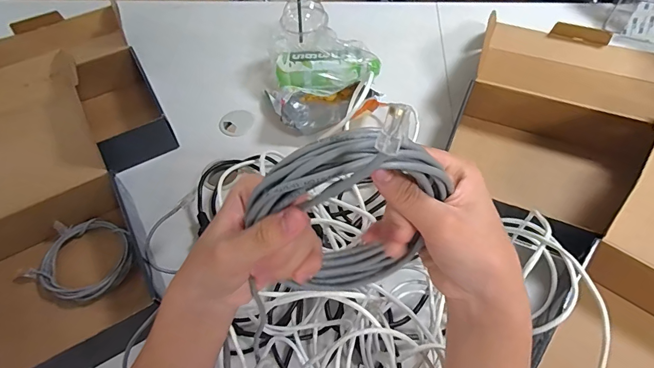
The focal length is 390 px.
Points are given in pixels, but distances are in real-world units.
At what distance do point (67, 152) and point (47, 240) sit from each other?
0.183 m

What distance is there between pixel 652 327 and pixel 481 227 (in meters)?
0.418

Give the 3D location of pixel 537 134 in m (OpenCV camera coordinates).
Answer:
(0.356, -0.084, 0.664)

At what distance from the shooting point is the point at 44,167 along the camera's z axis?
698 mm

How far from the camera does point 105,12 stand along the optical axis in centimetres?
94.0

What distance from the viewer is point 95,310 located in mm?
531

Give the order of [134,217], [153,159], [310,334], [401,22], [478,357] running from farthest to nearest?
1. [401,22]
2. [153,159]
3. [134,217]
4. [310,334]
5. [478,357]

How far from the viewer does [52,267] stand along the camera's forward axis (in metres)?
0.557

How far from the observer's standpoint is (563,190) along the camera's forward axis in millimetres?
616

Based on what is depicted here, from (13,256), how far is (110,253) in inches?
5.94

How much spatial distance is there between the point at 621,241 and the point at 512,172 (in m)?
0.201

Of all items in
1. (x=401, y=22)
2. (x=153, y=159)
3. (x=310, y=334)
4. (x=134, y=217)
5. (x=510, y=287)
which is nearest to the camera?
(x=510, y=287)

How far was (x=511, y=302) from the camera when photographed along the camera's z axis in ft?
0.822

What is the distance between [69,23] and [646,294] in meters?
1.213

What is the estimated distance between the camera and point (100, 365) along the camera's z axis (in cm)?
48.8

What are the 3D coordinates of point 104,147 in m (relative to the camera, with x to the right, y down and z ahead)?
(-0.347, -0.057, 0.600)

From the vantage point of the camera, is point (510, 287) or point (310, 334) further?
point (310, 334)

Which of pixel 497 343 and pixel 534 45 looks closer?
pixel 497 343

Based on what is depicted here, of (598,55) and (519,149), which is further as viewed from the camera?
(598,55)

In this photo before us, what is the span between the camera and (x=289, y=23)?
2.464ft

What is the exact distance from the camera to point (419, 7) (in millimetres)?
928

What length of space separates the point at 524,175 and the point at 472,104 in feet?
0.484

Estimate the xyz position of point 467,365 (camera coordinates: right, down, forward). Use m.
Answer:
(0.103, 0.134, 0.287)
